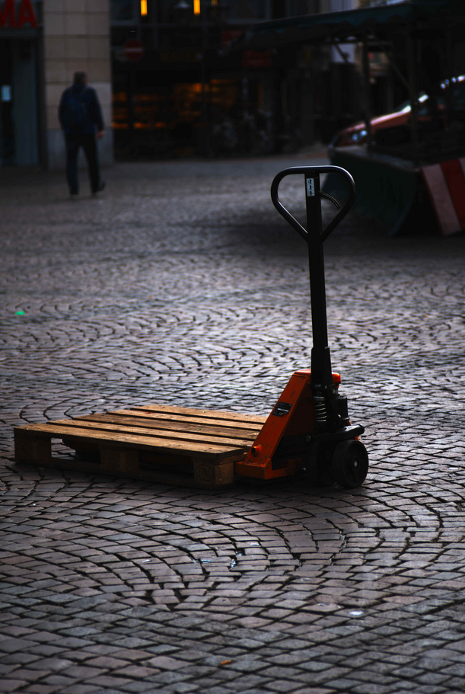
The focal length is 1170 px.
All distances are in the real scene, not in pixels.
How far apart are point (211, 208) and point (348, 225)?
3.23 m

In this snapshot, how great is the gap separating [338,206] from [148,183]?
2229cm

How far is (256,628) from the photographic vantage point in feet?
12.1

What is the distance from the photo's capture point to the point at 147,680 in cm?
335

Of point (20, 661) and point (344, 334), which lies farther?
point (344, 334)

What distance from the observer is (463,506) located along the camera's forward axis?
4.84 meters

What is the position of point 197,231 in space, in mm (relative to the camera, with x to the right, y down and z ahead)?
(-481, -1580, 16132)

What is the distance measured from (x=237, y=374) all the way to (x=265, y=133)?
32.4 meters

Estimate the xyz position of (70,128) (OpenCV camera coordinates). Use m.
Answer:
(-2.86, -3.86, 20.72)

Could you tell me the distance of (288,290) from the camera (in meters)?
11.0

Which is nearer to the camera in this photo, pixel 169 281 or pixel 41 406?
pixel 41 406

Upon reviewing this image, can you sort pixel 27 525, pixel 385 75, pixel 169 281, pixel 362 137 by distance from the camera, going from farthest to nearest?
pixel 385 75 > pixel 362 137 > pixel 169 281 > pixel 27 525

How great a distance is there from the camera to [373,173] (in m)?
16.2

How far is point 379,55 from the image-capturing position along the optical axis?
53.9 meters

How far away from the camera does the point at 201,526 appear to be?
4705mm

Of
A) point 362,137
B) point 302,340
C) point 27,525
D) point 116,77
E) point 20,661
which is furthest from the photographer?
point 116,77

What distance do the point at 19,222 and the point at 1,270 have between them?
5498mm

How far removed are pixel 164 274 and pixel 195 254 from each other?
1567mm

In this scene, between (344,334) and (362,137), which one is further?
(362,137)

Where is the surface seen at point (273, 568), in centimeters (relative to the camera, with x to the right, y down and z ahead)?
(15, 80, 422)

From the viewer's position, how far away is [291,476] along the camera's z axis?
5288mm

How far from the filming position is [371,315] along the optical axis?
9580mm

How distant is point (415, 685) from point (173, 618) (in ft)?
2.90
